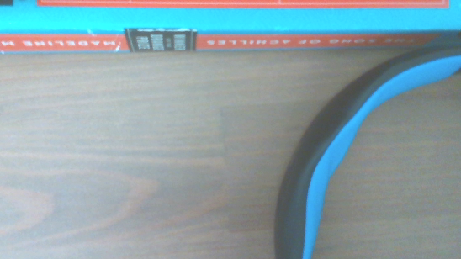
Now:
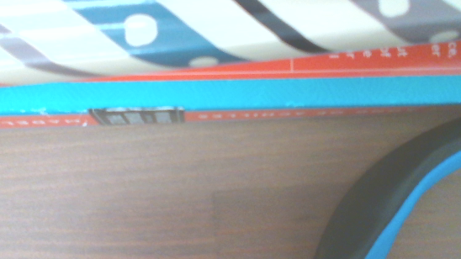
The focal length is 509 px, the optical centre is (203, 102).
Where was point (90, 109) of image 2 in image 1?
[125, 29]
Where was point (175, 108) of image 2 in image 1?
[190, 30]
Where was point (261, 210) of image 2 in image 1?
[259, 122]
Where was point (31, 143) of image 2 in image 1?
[75, 68]
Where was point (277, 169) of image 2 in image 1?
[272, 89]
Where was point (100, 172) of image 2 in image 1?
[130, 91]
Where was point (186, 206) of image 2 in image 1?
[199, 119]
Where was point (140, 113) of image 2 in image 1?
[163, 34]
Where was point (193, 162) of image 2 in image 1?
[204, 84]
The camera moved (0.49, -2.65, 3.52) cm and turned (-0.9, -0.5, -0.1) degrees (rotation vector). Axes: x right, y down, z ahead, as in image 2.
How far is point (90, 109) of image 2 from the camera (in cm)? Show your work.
Match in image 1: (125, 29)
Lens distortion: small
Without the rotation = (125, 29) rotated by (0.9, 0.5, 0.1) degrees = (129, 21)
Shift in y = 21 - 109 = -88 px
Pixels from centre = 21 - 102 = -81 px
Depth = (focal length * move down - pixels from centre * move ahead) / shift = (509 * (-2.65) - (-81) * 3.52) / (-88) = (-1348.85 - (-285.12)) / (-88) = -1063.73 / (-88) = 12.1 cm
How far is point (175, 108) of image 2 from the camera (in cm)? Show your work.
Match in image 1: (190, 30)
Lens distortion: small
Without the rotation = (190, 30) rotated by (0.9, 0.5, 0.1) degrees = (195, 22)
Shift in y = 22 - 108 = -86 px
Pixels from centre = 22 - 102 = -80 px
Depth = (focal length * move down - pixels from centre * move ahead) / shift = (509 * (-2.65) - (-80) * 3.52) / (-86) = (-1348.85 - (-281.6)) / (-86) = -1067.25 / (-86) = 12.4 cm
